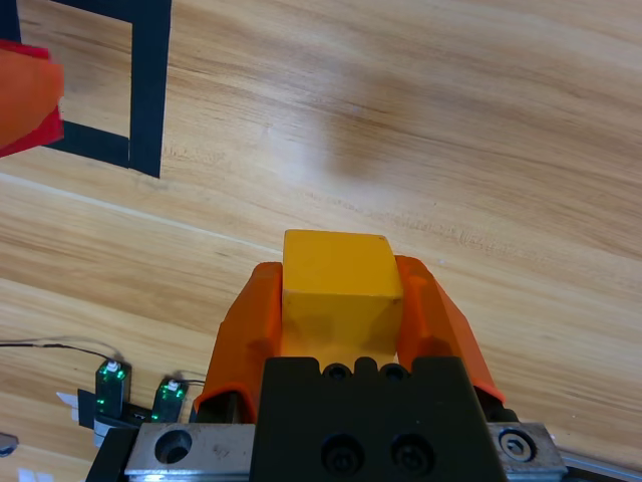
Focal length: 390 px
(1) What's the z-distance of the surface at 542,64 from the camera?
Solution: 19.5 centimetres
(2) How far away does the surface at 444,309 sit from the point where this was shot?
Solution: 11.0 centimetres
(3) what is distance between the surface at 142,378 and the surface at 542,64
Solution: 36.6 centimetres
